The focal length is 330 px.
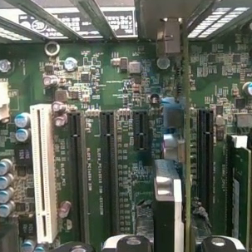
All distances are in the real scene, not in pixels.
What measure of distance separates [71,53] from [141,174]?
0.293 ft

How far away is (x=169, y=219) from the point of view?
5.21 inches

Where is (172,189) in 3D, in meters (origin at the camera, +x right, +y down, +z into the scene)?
(0.020, 0.027, 0.138)

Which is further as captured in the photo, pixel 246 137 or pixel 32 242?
pixel 32 242

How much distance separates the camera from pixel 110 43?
206 mm

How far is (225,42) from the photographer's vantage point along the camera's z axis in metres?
0.20

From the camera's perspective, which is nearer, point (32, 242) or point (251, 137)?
point (251, 137)

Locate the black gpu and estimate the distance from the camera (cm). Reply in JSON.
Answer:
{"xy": [168, 239], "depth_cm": 13.3}

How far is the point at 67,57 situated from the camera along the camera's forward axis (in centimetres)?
20.8

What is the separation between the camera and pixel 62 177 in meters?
0.22

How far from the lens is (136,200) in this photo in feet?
0.71

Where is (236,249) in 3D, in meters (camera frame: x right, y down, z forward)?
(0.036, 0.040, 0.104)

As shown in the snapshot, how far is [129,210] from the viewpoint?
0.22 metres

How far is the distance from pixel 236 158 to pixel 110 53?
0.333 ft

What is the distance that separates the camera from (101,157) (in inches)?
8.46

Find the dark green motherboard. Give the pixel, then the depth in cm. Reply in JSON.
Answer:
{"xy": [137, 90], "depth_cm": 20.8}

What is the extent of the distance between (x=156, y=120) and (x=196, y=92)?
3.1 cm

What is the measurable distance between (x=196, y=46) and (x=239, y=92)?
0.04m

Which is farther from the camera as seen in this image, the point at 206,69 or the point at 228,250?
the point at 206,69
